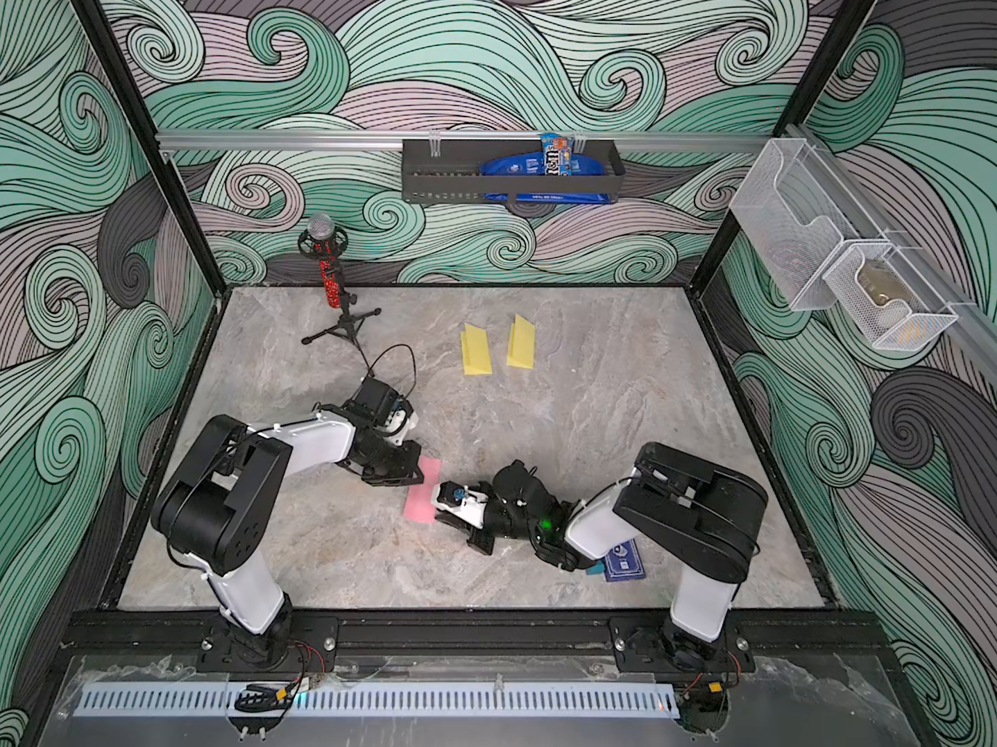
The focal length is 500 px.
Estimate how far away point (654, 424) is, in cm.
99.1
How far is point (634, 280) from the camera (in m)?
1.28
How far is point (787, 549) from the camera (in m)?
0.84
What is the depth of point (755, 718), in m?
0.69
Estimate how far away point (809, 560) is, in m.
0.85
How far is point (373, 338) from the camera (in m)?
1.14
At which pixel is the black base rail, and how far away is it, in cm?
(80, 641), 76.0 cm
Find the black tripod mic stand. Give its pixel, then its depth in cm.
(329, 242), 97.7 cm
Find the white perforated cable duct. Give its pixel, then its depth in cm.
(96, 700), 70.5 cm
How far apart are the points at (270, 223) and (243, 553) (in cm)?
81.6
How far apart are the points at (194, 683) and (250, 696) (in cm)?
8.2
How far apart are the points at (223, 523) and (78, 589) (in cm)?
53.6
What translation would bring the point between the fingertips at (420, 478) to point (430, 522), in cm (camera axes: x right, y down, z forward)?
1.8, 5.9, -5.3
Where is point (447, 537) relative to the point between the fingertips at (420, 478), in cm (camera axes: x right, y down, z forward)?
4.8, 8.1, -6.1
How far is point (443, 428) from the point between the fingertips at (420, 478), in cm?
11.4
